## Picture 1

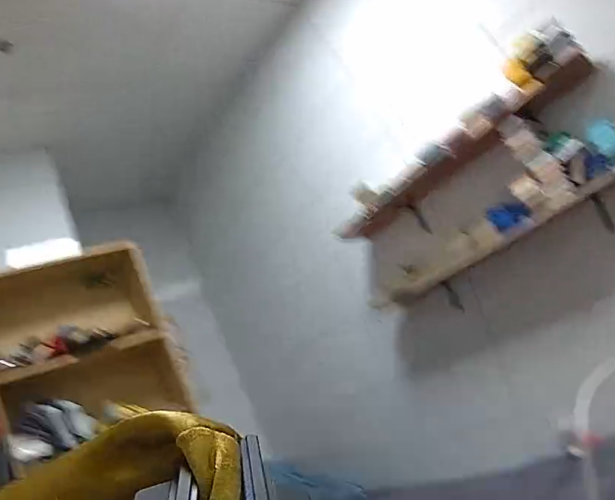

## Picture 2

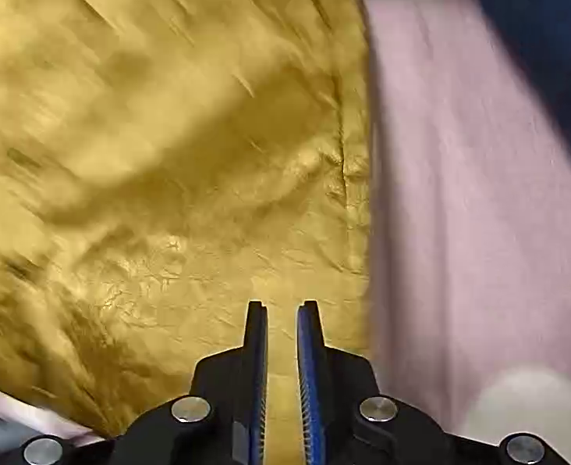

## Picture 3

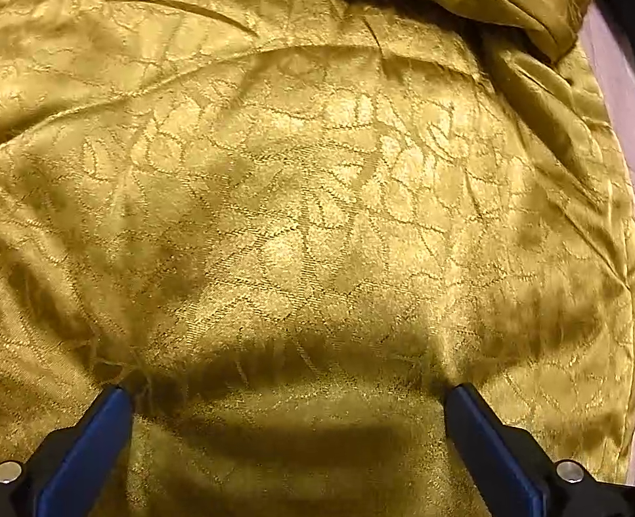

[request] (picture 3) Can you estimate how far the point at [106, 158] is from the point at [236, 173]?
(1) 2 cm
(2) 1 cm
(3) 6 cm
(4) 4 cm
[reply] 4
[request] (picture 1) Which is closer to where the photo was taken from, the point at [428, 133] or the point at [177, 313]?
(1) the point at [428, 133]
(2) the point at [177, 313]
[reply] 1
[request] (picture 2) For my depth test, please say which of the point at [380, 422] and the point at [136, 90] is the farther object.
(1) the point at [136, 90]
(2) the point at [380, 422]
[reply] 1
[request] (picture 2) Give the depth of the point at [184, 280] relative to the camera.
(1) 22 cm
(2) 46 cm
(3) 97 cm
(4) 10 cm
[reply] 1
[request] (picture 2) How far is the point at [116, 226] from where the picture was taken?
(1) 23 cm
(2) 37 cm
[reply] 1
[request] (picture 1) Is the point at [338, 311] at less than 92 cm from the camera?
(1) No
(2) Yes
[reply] 1
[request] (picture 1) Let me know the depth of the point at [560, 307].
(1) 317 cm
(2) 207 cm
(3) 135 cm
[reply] 3
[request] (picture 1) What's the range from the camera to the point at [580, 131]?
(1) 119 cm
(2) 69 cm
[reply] 1
